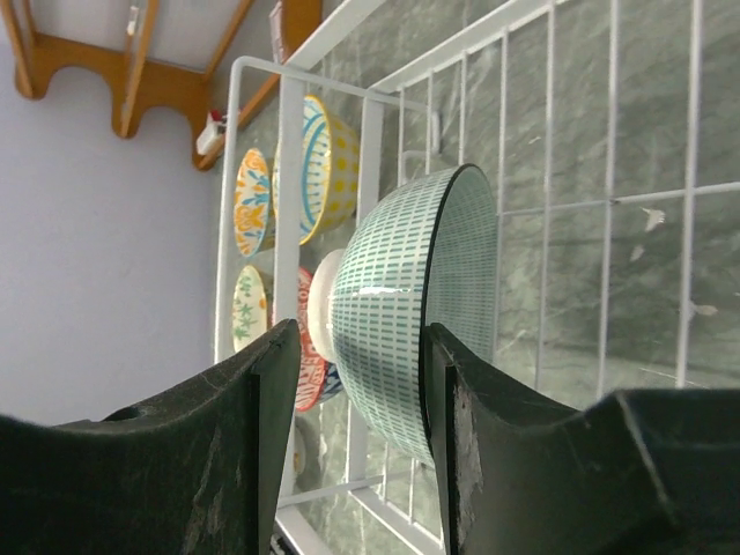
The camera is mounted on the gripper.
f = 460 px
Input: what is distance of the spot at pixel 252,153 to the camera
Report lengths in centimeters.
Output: 50.5 centimetres
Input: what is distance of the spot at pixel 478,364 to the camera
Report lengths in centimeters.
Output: 10.1 centimetres
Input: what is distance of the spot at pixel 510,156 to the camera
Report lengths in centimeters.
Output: 25.9 centimetres
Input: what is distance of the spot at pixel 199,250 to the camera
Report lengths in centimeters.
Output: 90.8 centimetres
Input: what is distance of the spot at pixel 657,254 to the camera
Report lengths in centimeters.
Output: 19.1 centimetres
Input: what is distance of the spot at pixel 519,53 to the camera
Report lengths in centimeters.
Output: 25.5 centimetres
